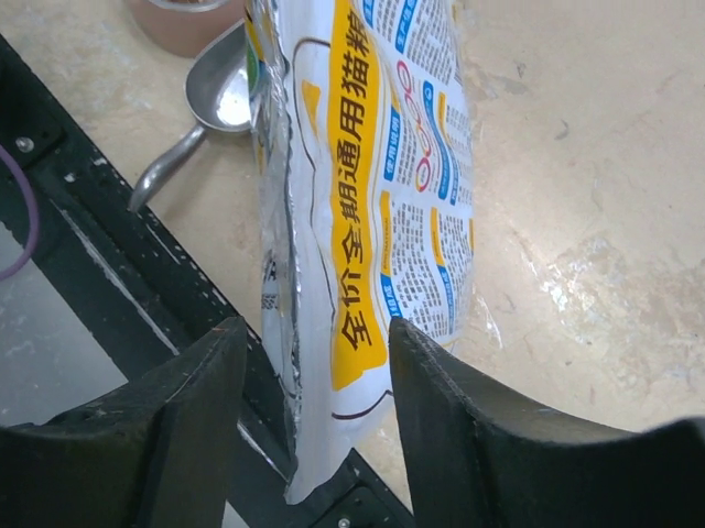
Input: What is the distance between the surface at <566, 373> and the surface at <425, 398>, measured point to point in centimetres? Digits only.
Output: 39.1
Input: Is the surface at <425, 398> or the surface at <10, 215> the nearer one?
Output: surface at <425, 398>
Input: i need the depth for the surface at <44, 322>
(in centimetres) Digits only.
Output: 41.1
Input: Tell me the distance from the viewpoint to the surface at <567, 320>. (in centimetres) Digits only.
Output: 44.4
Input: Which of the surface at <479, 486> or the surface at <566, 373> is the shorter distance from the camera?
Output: surface at <479, 486>
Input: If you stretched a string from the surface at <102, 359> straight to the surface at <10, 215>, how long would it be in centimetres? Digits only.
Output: 15.9
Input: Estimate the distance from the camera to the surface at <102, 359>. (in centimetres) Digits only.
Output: 41.1
